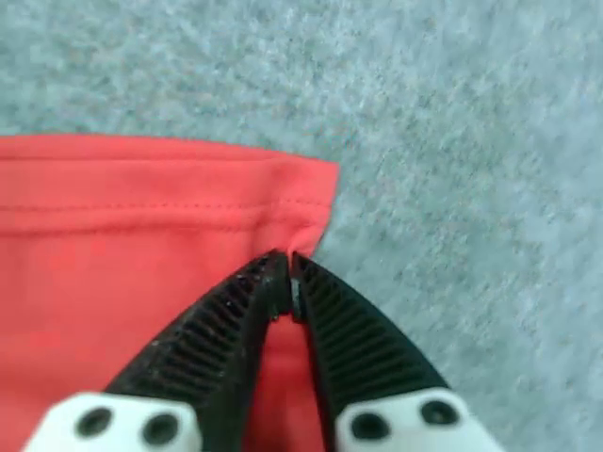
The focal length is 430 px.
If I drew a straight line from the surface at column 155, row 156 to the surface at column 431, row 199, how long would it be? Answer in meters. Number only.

0.088

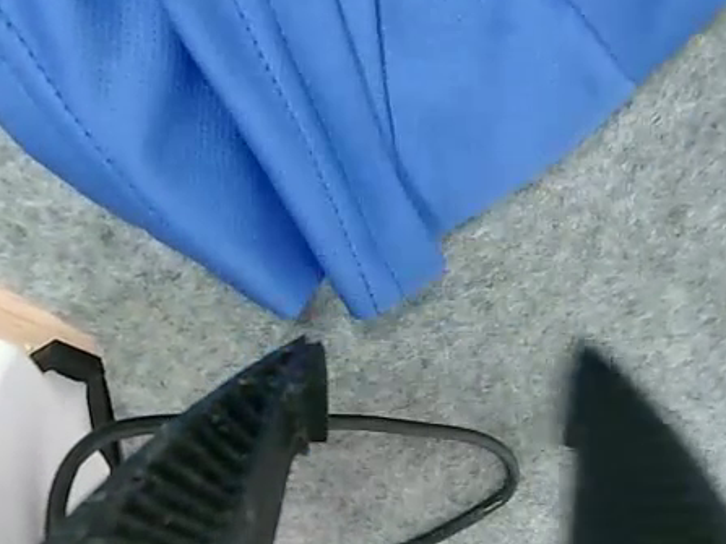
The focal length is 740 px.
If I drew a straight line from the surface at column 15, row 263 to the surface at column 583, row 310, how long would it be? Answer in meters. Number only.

0.139

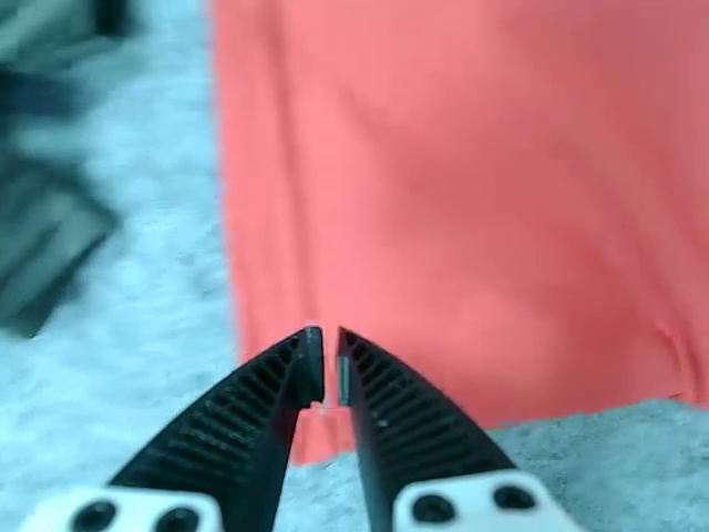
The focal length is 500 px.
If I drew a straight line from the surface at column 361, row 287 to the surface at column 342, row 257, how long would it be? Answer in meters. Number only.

0.013

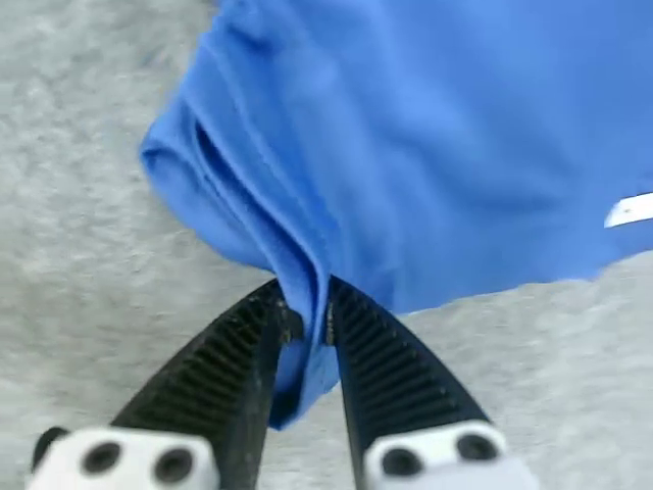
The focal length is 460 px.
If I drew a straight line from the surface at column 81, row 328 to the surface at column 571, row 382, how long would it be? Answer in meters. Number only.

0.252

